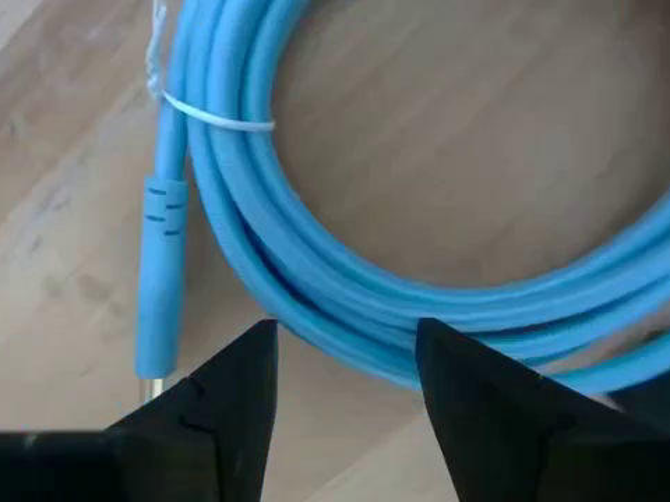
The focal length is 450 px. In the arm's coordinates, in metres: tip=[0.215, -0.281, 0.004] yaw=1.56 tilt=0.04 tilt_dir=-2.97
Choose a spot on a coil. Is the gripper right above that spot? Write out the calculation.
Coil: pixel (440, 265)
Where the gripper would land: (344, 324)
Gap right in the picture ≈ 0.025 m
Gap up in the picture ≈ 0.013 m
Picture right, in the arm's axes = (cos(yaw), sin(yaw)) = (cos(1.56), sin(1.56)) = (0.011, 1.000)
Picture up, in the arm's axes = (-sin(yaw), cos(yaw)) = (-1.000, 0.011)
Move = gap right × picture right + gap up × picture up = 0.025 × (0.011, 1.000) + 0.013 × (-1.000, 0.011) = (-0.013, 0.025) m
Goal = tip + move = (0.215, -0.281) + (-0.013, 0.025) = (0.202, -0.256) m
Length of the move = √((-0.013)² + 0.025²) = 0.028 m
Lined up (within 0.02 m)? 0.028 ≥ 0.02, so no
